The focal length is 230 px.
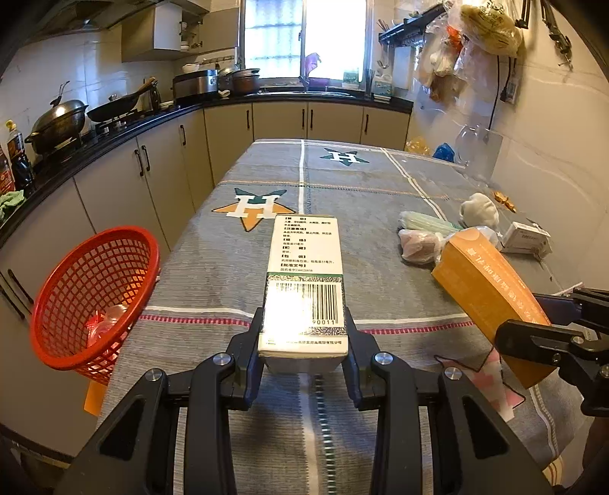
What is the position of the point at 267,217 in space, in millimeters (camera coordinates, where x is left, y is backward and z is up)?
(42, -274, 42)

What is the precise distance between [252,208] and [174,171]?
1118 mm

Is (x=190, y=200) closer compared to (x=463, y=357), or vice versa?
(x=463, y=357)

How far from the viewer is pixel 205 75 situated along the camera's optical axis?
1146 mm

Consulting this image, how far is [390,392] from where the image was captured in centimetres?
6.0

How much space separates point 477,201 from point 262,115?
4.824ft

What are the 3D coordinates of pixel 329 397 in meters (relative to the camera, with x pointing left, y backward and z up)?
(-0.017, -0.126, -0.091)

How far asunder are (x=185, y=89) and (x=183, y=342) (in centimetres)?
172.2

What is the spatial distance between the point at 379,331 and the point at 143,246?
0.897ft

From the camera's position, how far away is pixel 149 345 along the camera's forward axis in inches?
5.49

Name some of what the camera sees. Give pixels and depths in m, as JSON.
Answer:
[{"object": "white box", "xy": [305, 282], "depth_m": 0.101}]

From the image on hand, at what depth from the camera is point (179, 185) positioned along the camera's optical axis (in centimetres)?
119.4

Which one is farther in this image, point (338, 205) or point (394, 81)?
point (394, 81)

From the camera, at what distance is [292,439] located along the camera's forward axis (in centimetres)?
10.3

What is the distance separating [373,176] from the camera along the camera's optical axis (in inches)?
15.56

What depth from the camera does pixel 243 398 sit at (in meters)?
0.064

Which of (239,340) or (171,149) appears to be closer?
(239,340)

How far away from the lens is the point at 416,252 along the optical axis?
0.213m
